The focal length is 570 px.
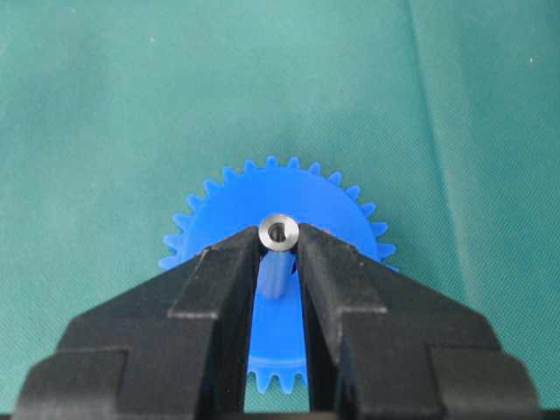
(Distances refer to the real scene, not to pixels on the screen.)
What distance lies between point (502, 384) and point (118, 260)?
0.187 meters

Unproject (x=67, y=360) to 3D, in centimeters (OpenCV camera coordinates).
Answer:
(-2.8, 1.9, 7.6)

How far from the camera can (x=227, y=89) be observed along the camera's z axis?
0.252 meters

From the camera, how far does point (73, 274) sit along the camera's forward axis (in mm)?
233

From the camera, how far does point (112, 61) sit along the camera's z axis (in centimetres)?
25.4

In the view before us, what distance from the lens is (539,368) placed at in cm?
23.4

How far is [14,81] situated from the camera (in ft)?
0.826

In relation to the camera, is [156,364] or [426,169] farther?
[426,169]

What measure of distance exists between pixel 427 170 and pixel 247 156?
3.08 inches

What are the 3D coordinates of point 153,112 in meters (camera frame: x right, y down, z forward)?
(-0.054, -0.046, 0.249)

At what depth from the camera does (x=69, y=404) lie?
6.9cm

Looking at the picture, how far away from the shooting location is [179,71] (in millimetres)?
253

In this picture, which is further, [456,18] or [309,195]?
[456,18]

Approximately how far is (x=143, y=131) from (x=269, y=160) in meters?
0.067

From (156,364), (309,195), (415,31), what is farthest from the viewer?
(415,31)

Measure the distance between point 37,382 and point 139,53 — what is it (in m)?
0.208

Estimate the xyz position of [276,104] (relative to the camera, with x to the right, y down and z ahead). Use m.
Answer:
(0.000, -0.050, 0.251)

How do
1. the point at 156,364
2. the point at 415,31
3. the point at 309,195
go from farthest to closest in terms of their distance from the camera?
the point at 415,31
the point at 309,195
the point at 156,364

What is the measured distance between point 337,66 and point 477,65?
6.4cm

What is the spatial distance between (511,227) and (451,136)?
0.047 m

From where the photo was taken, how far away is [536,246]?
24.3cm

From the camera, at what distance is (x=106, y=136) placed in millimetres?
246
